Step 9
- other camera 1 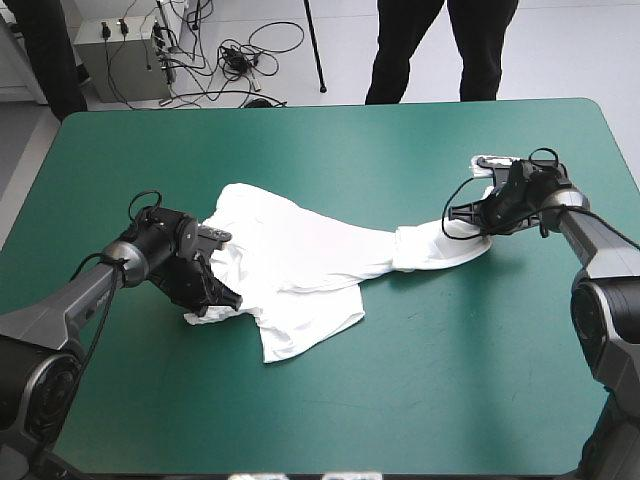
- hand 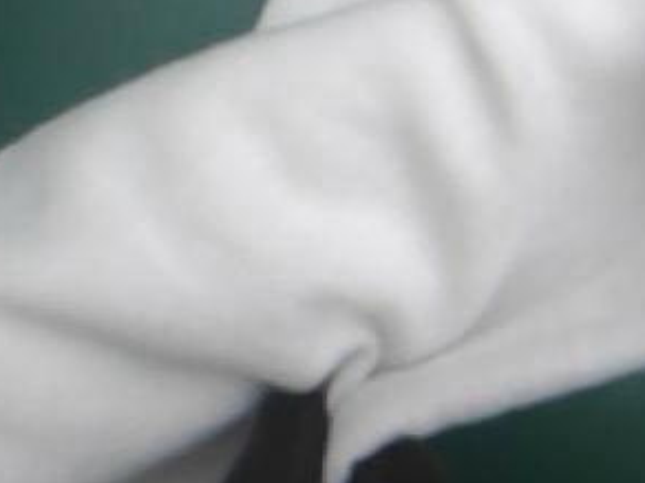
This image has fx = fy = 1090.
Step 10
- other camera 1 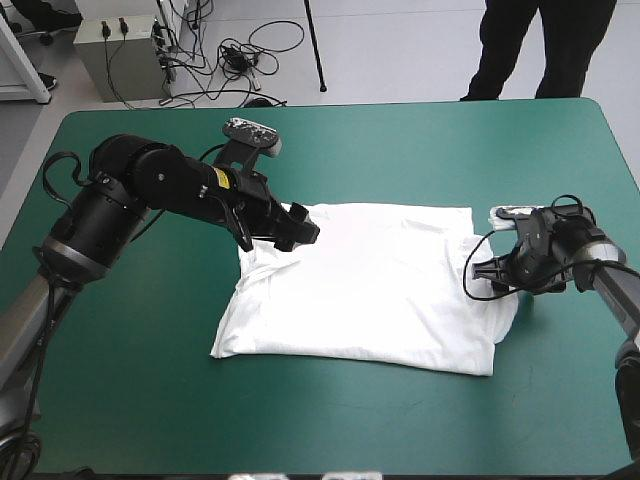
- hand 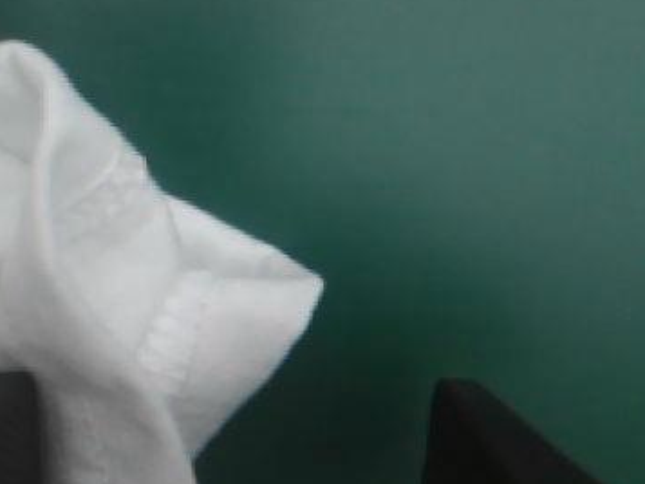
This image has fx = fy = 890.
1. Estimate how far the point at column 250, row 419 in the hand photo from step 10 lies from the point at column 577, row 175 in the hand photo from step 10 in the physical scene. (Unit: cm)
6.0cm
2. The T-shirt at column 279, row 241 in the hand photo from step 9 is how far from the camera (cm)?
11.5cm
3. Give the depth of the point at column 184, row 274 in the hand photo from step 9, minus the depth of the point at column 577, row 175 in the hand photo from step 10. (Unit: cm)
-2.0cm
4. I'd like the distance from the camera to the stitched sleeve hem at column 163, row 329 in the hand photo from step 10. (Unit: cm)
11.5cm
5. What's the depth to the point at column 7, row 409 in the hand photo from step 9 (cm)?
11.7cm
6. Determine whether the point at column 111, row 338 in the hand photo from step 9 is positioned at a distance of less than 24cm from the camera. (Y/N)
Y
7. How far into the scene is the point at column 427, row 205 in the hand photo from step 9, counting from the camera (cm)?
11.7cm
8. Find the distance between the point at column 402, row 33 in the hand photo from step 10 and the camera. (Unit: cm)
12.7cm
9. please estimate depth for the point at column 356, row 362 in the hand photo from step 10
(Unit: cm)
13.6cm
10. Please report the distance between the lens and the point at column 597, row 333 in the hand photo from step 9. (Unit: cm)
11.8cm
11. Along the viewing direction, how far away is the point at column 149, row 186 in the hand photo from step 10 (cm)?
11.5cm
